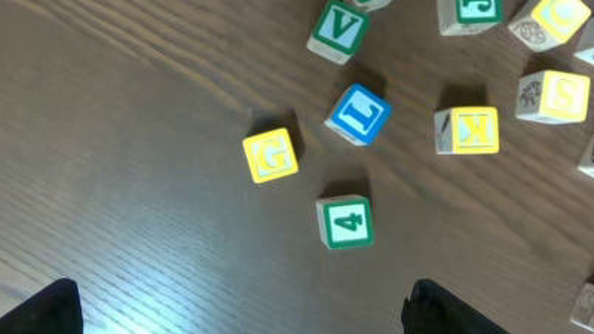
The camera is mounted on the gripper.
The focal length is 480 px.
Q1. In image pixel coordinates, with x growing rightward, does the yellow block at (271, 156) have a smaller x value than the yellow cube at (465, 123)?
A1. Yes

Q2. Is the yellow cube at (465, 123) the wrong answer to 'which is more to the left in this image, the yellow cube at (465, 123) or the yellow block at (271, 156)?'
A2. Yes

